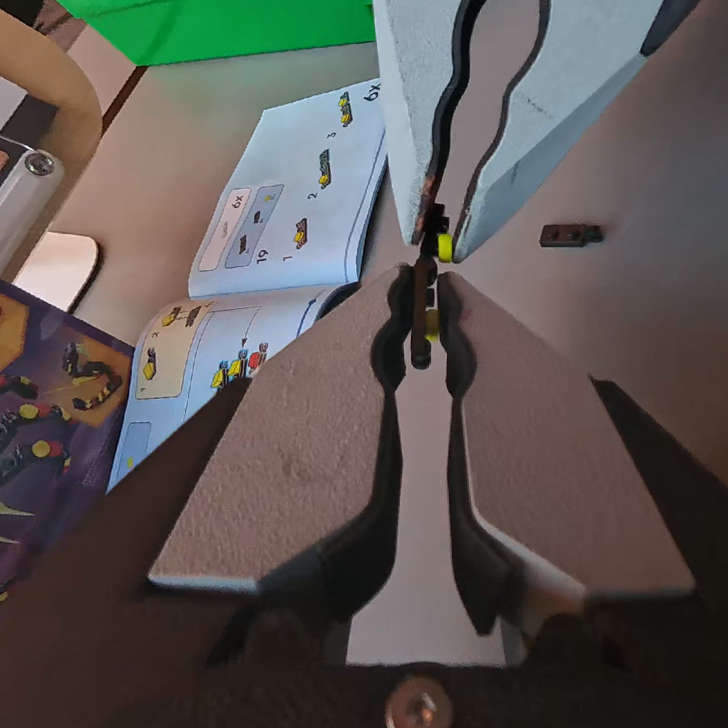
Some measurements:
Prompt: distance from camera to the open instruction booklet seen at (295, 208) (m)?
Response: ~0.281 m

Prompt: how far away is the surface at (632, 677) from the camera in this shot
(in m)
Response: ~0.052 m

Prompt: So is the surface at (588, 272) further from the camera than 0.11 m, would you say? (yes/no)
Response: yes

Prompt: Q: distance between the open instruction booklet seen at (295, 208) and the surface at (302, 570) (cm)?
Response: ~23.7 cm

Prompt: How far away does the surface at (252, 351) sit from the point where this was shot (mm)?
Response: ~229 mm

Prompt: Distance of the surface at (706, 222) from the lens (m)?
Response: ~0.172 m

